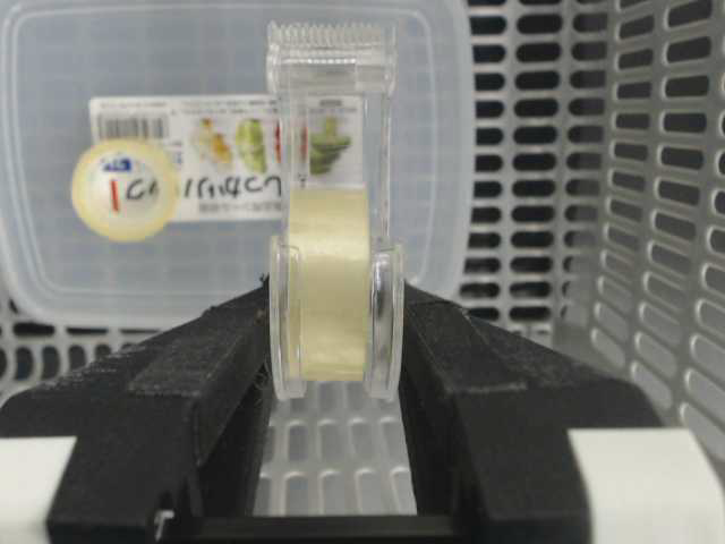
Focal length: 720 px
Q1. What's the z-distance of the basket walls near (668, 227) from the camera in centimetres? Number only.
A1. 33.6

Q2. Does the gap between the lens and the spot at pixel (173, 194) exceed 20 centimetres? Write 1 for yes and 0 for no.
A2. 1

Q3. How far off is the spot at pixel (523, 273) from whoever took this picture in centimetres? Number only.
A3. 41.5

Q4. How far is the spot at pixel (397, 445) from me, looking through this camera in centimetres? Number only.
A4. 36.6

Q5. Is the spot at pixel (182, 244) out past 74 centimetres from the camera? Write 1 for yes and 0 for no.
A5. 0

Q6. Guess how far the spot at pixel (75, 278) is from the lens. Give it in centimetres. Number only.
A6. 32.5

Q7. Can you tell how far the spot at pixel (671, 70) is from the camera in centimetres? Number only.
A7. 32.4

